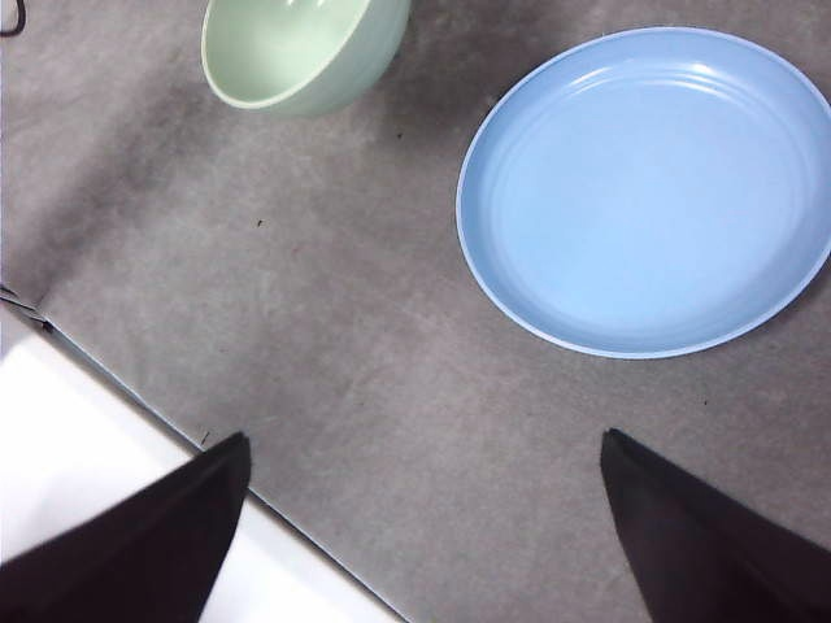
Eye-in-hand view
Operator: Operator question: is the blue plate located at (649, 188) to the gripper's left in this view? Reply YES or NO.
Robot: NO.
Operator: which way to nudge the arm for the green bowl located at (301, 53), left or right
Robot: Left.
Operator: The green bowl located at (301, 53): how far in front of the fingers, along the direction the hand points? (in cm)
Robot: 31.5 centimetres.
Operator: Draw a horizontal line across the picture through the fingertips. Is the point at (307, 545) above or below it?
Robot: Below.
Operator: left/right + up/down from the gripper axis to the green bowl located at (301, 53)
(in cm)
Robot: 8.1 centimetres left / 8.9 centimetres up.
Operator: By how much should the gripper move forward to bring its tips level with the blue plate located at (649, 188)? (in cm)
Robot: 23.7 centimetres.
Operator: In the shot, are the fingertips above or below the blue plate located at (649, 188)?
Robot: Below.
